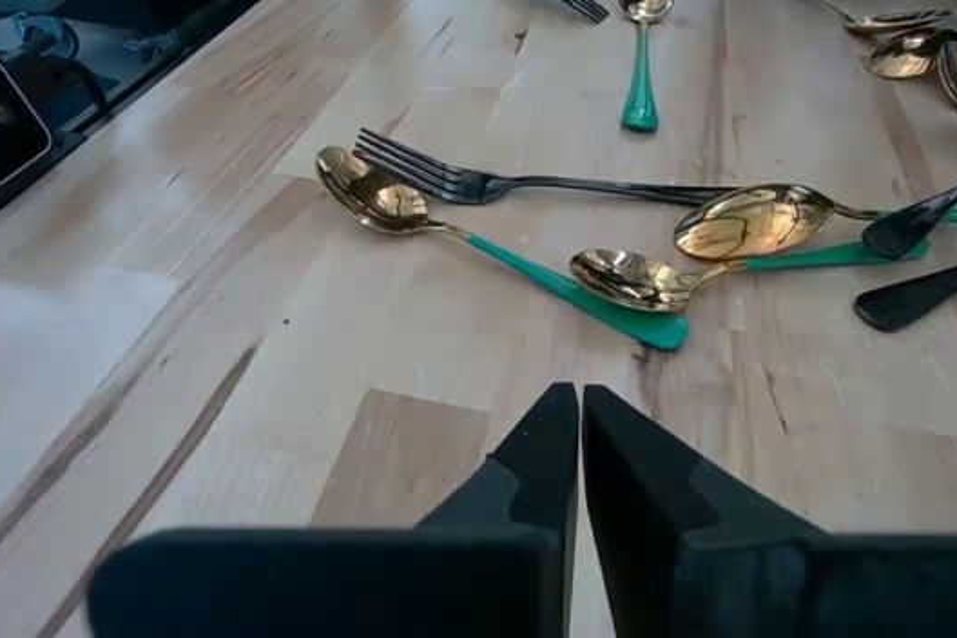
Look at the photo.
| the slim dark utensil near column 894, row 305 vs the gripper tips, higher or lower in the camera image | Higher |
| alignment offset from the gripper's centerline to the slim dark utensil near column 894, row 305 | 13.9 cm right and 2.7 cm down |
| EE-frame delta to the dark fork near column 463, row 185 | 4.1 cm left, 1.3 cm up and 18.0 cm forward |
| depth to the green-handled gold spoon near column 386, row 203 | 25.2 cm |
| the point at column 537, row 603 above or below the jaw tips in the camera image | Below |
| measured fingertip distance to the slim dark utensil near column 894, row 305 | 19.1 cm |
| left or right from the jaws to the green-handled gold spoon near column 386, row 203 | Left |
